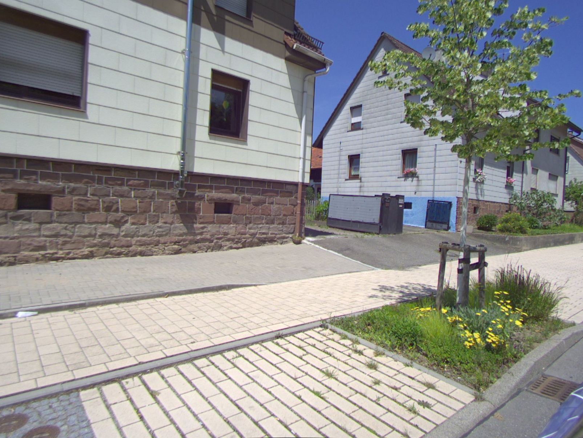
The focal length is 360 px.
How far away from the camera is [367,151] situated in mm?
20378

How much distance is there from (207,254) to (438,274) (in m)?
5.20

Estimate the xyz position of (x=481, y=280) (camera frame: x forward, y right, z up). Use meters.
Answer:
(7.65, 4.01, -1.25)

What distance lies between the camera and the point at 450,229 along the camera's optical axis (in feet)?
54.4

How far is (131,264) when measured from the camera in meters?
6.69

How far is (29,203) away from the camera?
6.57 m

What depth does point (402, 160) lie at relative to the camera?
1861 centimetres

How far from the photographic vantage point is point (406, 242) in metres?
12.1

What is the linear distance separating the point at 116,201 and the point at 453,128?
6.16m

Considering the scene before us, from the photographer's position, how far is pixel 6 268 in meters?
5.90

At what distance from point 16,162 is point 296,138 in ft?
20.5

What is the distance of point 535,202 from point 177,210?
19491mm

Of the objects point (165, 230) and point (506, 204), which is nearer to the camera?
point (165, 230)

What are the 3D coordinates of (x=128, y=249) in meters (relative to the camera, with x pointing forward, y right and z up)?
(7.36, -3.31, -0.60)

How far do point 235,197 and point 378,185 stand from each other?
12547 mm

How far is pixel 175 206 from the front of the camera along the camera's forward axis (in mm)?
7950

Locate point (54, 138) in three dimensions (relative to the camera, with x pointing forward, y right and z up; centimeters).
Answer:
(642, -422, 138)

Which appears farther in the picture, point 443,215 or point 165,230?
point 443,215

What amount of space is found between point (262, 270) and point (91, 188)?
358cm

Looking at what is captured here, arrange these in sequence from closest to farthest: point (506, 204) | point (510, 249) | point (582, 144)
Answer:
1. point (510, 249)
2. point (506, 204)
3. point (582, 144)

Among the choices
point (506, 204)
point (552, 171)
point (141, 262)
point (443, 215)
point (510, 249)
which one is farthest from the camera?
point (552, 171)

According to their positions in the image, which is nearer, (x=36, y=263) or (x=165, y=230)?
(x=36, y=263)

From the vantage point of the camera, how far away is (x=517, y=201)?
1983 centimetres
